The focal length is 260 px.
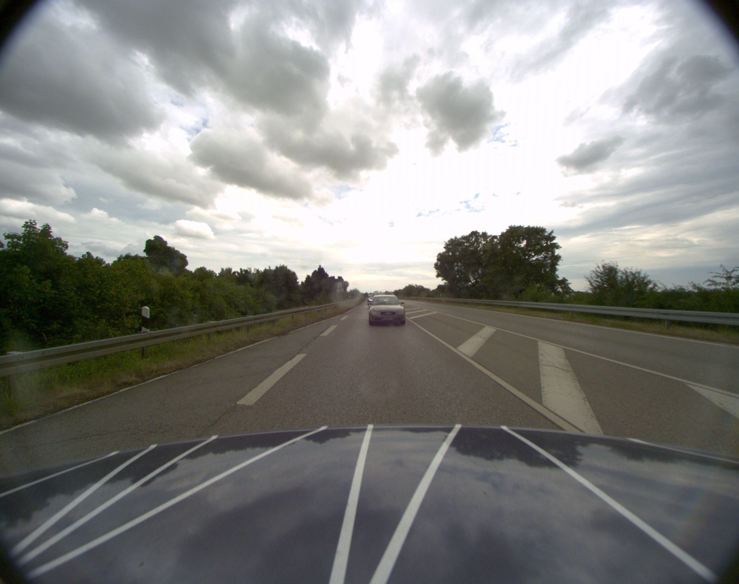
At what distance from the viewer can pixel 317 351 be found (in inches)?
298

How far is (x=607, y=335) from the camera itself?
8.84 m

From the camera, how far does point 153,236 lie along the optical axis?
23.5 metres

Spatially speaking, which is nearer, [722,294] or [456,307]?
[722,294]

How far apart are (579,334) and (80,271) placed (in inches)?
875

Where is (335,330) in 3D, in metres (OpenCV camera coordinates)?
(-1.56, 1.60, 11.57)

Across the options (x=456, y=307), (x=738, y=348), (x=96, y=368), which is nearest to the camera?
(x=96, y=368)

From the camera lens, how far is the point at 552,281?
24.9m

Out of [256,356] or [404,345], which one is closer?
[256,356]

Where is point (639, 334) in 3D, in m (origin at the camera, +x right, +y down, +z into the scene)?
(9.18, 1.35, 8.88)

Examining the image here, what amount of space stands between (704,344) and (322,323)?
14.1 meters

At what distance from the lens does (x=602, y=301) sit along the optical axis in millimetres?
12951

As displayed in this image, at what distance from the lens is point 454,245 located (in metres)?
35.4

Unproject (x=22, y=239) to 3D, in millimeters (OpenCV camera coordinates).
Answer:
(-15865, -2529, 11827)

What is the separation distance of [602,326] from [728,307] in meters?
3.08

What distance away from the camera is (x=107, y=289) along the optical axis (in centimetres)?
1295

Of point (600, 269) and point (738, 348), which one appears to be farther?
point (600, 269)

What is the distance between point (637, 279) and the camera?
11993 mm

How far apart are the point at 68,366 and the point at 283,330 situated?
268 inches

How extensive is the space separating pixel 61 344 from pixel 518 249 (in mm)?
32492

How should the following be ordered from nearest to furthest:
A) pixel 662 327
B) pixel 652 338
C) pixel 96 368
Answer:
pixel 96 368 < pixel 652 338 < pixel 662 327

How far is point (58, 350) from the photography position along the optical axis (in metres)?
11.4

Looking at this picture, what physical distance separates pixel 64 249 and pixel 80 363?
13333 mm
